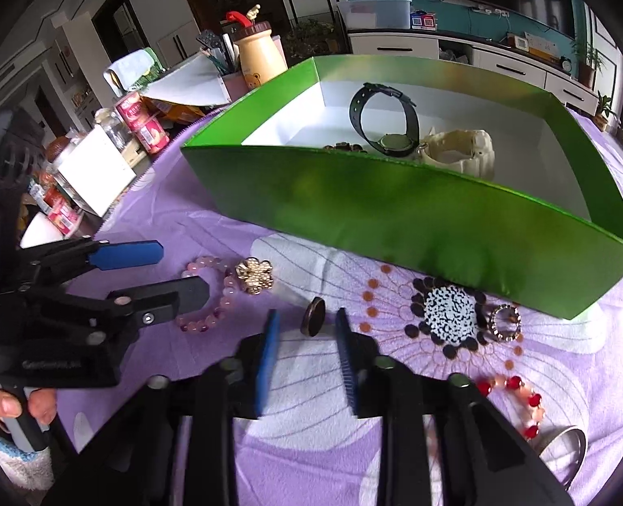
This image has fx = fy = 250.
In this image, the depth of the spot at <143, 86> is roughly 0.387 m.
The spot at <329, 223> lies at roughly 0.139 m from the camera.
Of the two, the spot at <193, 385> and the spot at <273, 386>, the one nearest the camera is the spot at <193, 385>.
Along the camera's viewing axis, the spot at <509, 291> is 0.104 m out.
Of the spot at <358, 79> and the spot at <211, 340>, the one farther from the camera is the spot at <358, 79>.
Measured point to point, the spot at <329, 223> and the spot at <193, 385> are 0.105 m apart.
